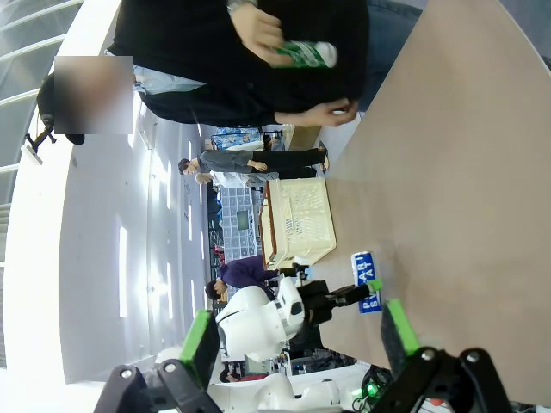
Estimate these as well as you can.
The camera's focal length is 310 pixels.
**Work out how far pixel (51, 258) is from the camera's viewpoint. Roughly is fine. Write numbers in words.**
Seventy-five inches.

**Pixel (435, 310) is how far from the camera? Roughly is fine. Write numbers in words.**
Nineteen inches.

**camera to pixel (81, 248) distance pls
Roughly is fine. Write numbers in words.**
Ninety inches.

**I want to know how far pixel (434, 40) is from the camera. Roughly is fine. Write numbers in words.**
Fifteen inches.

